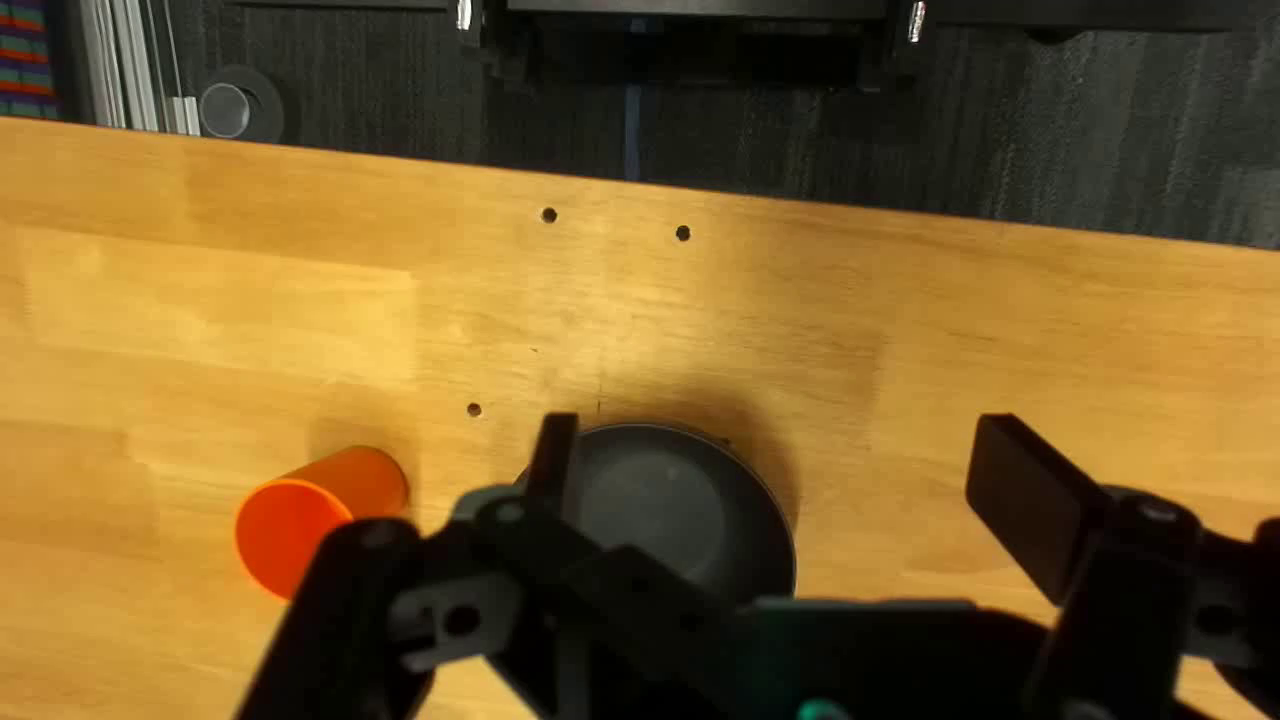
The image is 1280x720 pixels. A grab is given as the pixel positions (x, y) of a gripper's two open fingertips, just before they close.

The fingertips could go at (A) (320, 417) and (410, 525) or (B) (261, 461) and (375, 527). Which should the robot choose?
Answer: B

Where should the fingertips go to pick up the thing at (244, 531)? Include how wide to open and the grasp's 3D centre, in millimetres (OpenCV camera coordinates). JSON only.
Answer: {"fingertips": [[296, 450], [300, 587]], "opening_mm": 90, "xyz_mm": [-205, 95, 439]}

